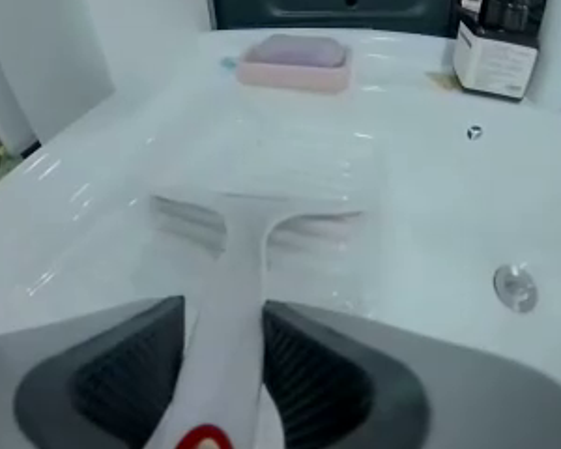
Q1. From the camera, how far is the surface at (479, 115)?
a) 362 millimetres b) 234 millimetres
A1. b

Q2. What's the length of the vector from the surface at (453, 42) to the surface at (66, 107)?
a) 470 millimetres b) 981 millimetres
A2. a

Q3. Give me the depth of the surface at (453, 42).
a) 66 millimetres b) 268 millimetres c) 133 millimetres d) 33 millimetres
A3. b

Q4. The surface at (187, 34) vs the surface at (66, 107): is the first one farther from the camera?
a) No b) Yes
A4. b

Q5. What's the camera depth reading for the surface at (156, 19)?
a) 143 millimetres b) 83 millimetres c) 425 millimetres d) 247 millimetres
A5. d

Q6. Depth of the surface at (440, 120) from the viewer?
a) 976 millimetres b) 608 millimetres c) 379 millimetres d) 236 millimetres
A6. d

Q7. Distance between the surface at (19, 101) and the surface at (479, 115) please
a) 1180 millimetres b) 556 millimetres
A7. b

